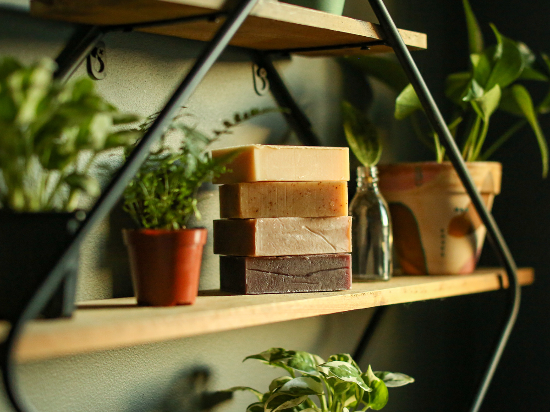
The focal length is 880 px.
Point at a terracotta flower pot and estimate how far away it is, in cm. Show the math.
Location: (437, 214)
Endpoints: (435, 162), (437, 273)
Apparent size = sqrt((437 - 435)^2 + (273 - 162)^2) = 111 px
Real size ≈ 9.0 cm
Depth = focal length * real size / apparent size = 880 * 9.0 / 111 = 71.4 cm
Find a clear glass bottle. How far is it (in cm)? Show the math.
Location: (370, 230)
Endpoints: (365, 167), (373, 279)
Apparent size = sqrt((373 - 365)^2 + (279 - 167)^2) = 112 px
Real size ≈ 8.6 cm
Depth = focal length * real size / apparent size = 880 * 8.6 / 112 = 67.6 cm
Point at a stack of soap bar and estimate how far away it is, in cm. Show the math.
Location: (283, 220)
Endpoints: (280, 291), (287, 146)
Apparent size = sqrt((287 - 280)^2 + (291 - 146)^2) = 145 px
Real size ≈ 9.5 cm
Depth = focal length * real size / apparent size = 880 * 9.5 / 145 = 57.7 cm
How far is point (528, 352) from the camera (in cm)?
83.3
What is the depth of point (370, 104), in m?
0.784
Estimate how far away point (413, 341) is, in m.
0.831
